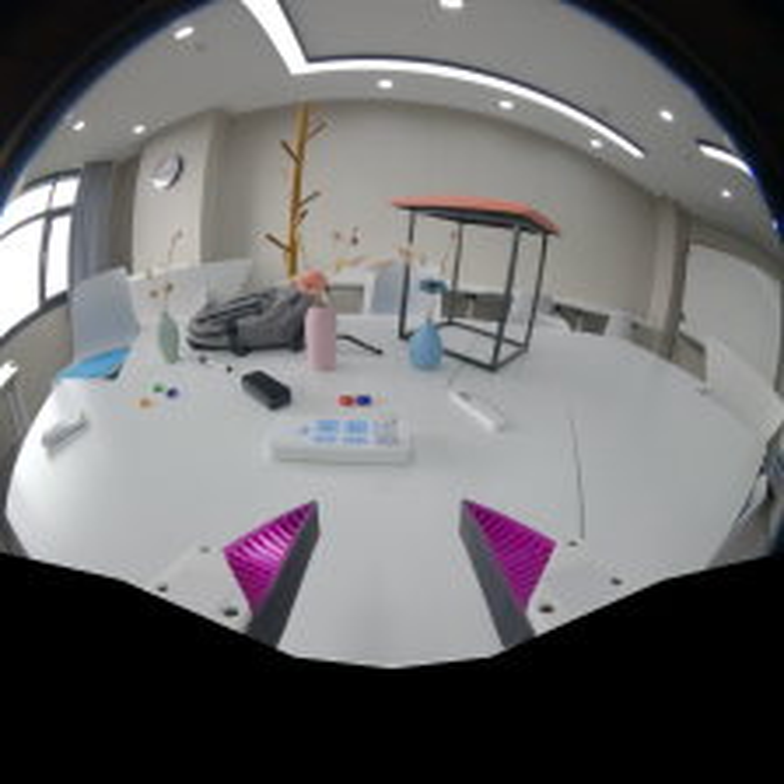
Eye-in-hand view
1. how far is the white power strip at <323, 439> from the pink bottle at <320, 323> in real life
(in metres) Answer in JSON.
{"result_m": 0.337}
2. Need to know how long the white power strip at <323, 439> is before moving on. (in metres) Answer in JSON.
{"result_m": 0.211}
